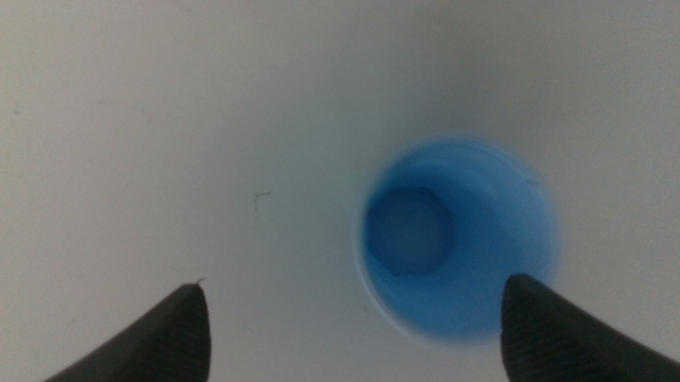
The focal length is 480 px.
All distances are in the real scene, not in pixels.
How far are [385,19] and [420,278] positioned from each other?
0.129 metres

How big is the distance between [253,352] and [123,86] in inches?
5.53

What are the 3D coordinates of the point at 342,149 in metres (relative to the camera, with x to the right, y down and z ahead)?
(-0.001, -0.022, 0.232)

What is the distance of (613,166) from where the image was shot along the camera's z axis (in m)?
0.240

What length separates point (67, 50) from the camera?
22.8 centimetres

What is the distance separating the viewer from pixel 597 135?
240 millimetres

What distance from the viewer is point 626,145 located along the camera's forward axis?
0.243 metres

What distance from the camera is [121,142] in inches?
8.98

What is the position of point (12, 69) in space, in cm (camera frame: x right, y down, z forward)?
(-15.7, -5.9, 22.7)

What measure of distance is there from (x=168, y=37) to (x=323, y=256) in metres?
0.128

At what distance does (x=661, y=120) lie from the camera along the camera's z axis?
0.802 ft

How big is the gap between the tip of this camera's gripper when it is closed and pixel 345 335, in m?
0.117

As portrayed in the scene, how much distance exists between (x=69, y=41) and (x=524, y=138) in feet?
0.728

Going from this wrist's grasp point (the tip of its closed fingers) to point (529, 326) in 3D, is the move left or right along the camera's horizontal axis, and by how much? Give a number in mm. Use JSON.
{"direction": "right", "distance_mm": 35}

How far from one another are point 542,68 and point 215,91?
0.530 ft

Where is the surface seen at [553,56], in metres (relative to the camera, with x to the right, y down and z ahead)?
(0.105, -0.069, 0.244)

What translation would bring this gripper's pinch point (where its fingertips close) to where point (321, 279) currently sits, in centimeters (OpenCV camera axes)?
(-1.5, 1.3, 11.0)

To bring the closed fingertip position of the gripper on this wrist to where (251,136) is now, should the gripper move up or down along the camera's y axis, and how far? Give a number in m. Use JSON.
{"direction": "up", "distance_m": 0.056}

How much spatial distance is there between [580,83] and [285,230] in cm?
16.6

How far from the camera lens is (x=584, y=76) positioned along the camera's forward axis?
0.801ft

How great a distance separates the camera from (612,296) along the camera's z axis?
236 millimetres

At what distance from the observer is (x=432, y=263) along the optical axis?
9.38 inches
